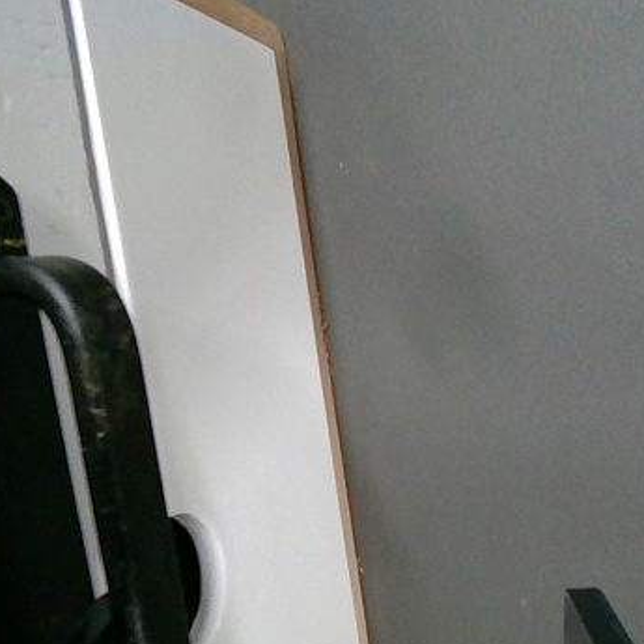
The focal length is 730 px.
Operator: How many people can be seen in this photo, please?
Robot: There are no people in view.
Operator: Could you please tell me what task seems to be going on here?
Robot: A black gripper seems to be positioned close to a white panel with a brown edge, perhaps to handle it.
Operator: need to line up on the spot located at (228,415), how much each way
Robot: 4.4 centimeters to the left / 4.1 centimeters up
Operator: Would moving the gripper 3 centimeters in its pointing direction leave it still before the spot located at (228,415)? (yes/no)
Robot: yes
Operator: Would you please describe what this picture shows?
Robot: The picture shows a smooth white panel with a brown, wood-like edge next to a plain grey surface, with worn black parts, probably of a gripper, at the left and a small dark piece at the lower right.
